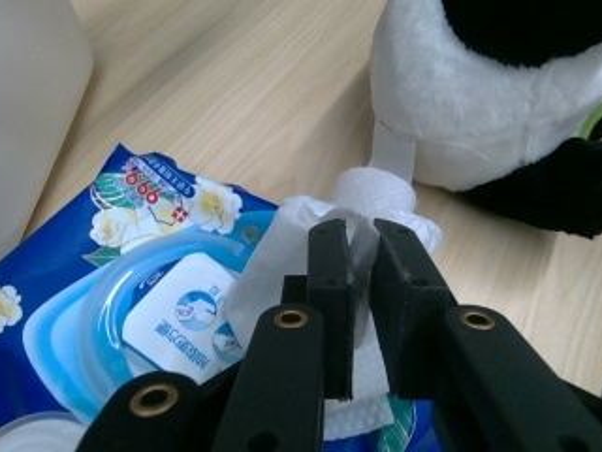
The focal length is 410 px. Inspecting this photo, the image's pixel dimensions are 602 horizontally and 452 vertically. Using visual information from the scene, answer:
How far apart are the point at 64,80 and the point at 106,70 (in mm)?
54

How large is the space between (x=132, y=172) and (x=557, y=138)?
19.5cm

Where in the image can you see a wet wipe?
[300, 242]

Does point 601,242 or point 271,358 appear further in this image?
point 601,242

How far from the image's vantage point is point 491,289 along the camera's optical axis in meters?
0.218

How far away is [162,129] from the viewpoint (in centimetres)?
26.9

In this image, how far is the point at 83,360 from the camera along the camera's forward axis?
0.479 ft

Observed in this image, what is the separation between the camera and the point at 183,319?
14.9 centimetres

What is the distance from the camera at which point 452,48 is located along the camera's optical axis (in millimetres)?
159

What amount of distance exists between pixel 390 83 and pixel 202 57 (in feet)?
0.574

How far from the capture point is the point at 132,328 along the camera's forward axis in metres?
0.146

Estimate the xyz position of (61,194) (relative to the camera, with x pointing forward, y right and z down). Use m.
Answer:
(0.244, -0.140, -0.018)

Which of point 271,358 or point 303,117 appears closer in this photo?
point 271,358

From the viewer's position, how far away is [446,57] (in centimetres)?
16.1

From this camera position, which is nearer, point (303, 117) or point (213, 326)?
point (213, 326)

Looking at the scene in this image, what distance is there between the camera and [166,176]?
0.181 m

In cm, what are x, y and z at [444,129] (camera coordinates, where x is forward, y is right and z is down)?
(17.8, 6.4, -4.3)

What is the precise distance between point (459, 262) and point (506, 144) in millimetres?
74
